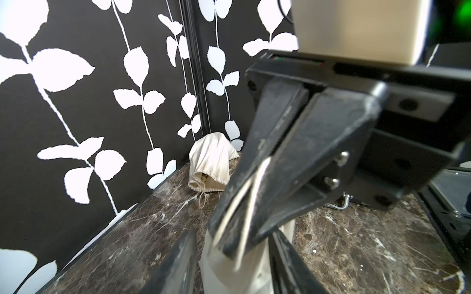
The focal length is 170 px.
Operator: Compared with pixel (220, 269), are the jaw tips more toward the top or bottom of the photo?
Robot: The jaw tips are closer to the top edge than pixel (220, 269).
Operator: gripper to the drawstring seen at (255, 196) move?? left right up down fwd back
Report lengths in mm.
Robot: 9 mm to the right, 39 mm up and 12 mm back, gripper frame.
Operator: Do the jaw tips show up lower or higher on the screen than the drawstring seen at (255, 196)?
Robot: In the frame, the jaw tips appear lower than the drawstring seen at (255, 196).
